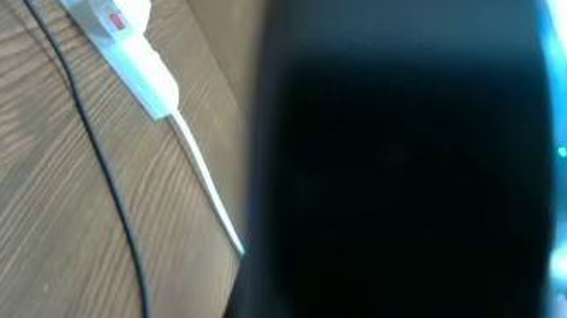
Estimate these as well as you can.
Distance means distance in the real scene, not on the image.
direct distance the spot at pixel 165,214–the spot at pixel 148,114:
114 mm.
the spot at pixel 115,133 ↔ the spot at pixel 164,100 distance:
92 mm.
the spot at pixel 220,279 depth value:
620 mm.
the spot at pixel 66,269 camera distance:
388 mm.
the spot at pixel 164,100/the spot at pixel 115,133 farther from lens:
The spot at pixel 164,100.
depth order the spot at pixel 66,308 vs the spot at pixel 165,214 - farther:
The spot at pixel 165,214.
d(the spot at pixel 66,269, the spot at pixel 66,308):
28 mm.
